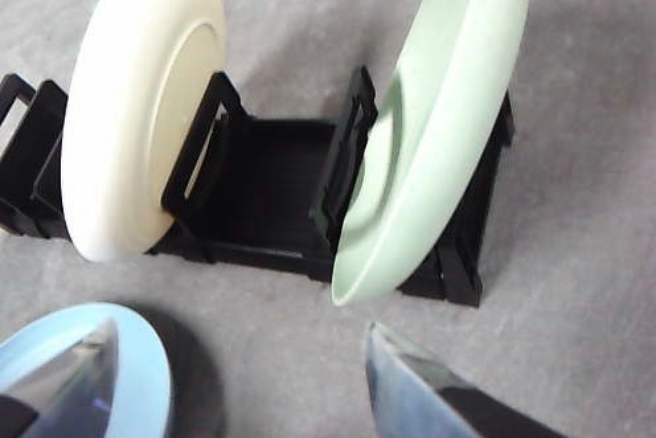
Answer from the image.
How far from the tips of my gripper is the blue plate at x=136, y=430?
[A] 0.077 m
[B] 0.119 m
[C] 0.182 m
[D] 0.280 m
D
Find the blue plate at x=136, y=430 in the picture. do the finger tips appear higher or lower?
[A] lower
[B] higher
B
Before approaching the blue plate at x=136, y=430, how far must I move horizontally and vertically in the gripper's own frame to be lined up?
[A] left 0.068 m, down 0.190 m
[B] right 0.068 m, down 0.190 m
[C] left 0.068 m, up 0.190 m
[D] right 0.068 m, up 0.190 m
A
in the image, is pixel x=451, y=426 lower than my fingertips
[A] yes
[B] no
A
